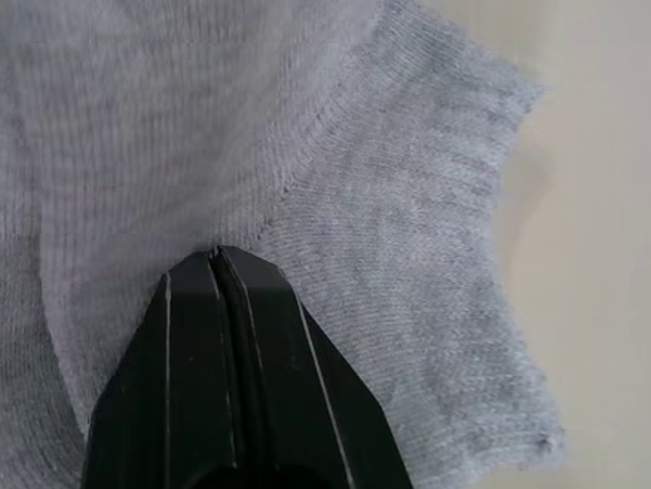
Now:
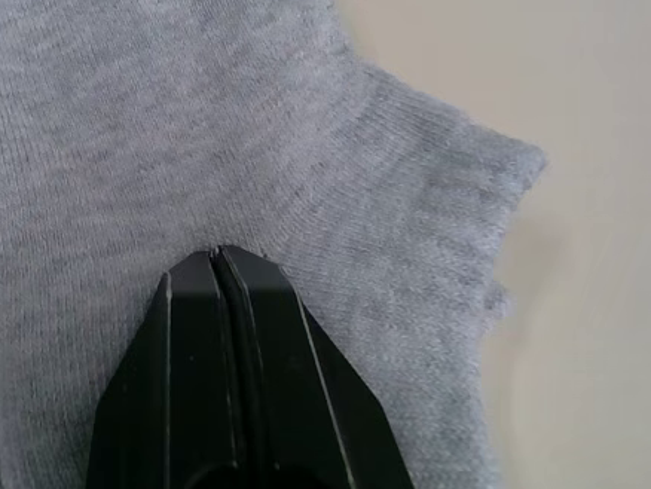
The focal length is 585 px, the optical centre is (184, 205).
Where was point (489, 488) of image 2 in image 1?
[515, 362]
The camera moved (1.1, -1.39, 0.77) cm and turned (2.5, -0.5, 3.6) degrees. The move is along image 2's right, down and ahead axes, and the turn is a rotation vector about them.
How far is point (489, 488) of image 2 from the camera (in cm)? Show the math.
Match in image 1: (515, 362)
Lens distortion: small
Corrected for the turn = (515, 362) rotated by (-2.5, 0.5, -3.6) degrees = (536, 369)
Disparity in y = 369 − 488 = -119 px
Pixels from centre = 369 − 205 = 164 px
Depth = (focal length × move down − pixels from centre × move ahead) / disparity = (585 × (-1.39) − 164 × 0.77) / (-119) = (-813.15 − 126.28) / (-119) = -939.43 / (-119) = 7.9 cm
